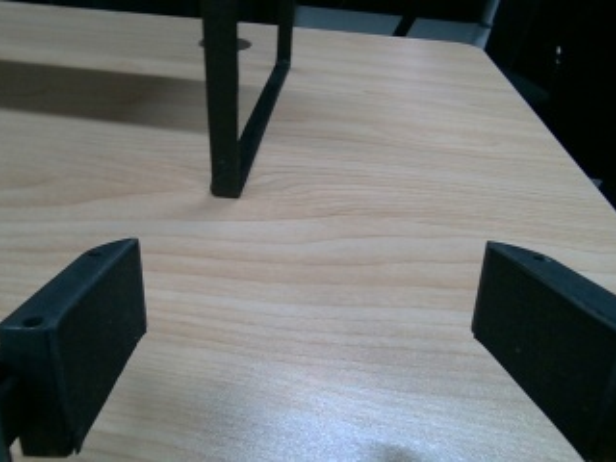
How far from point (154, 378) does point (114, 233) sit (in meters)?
0.108

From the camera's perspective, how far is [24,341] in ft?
0.198

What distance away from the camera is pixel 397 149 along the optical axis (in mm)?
371

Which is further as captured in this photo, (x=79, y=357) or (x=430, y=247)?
(x=430, y=247)

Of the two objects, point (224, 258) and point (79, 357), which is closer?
point (79, 357)

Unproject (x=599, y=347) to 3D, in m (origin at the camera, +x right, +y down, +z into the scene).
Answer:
(0.048, 0.019, 0.073)

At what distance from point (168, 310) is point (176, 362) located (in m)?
0.032

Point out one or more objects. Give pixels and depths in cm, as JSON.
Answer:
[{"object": "rack leg", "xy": [222, 106], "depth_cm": 26.2}]

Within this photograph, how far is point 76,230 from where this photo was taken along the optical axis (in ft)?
0.810

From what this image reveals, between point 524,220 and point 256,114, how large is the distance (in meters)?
0.242

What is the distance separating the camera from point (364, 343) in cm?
20.8

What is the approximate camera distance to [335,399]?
0.600ft

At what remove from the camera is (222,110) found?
0.863 ft

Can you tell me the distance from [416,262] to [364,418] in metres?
0.109

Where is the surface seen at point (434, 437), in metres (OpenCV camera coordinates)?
(0.051, 0.085, 0.175)

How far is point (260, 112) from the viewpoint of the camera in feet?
1.304

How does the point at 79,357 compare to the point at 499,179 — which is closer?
the point at 79,357

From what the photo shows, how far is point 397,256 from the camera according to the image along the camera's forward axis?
10.27 inches
